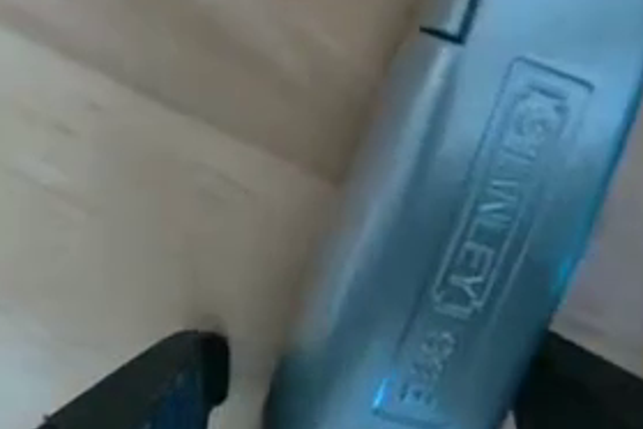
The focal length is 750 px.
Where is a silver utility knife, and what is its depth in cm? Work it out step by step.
Pixel: (459, 259)
Endpoints: (343, 200), (567, 286)
Apparent span = √((567 - 343)² + (286 - 200)²) = 240 px
True span ≈ 2.7 cm
Distance = focal length × true span / apparent span = 750 × 2.7 / 240 = 8.4 cm
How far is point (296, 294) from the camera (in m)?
0.103
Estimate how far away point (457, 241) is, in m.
0.082
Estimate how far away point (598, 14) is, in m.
0.077
